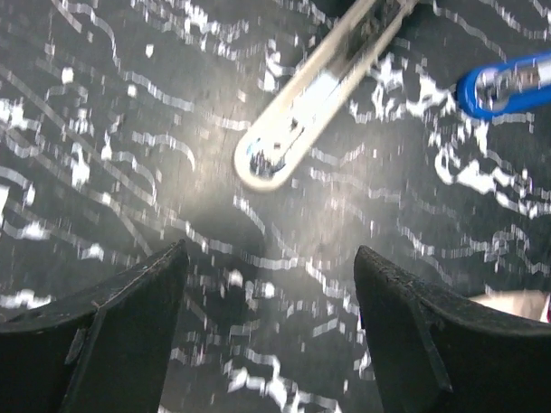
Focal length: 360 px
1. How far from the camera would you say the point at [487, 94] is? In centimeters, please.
24.3 cm
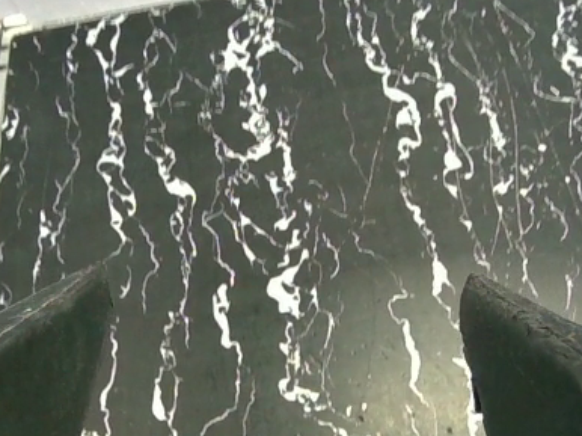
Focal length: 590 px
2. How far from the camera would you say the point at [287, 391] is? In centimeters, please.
45.1 cm
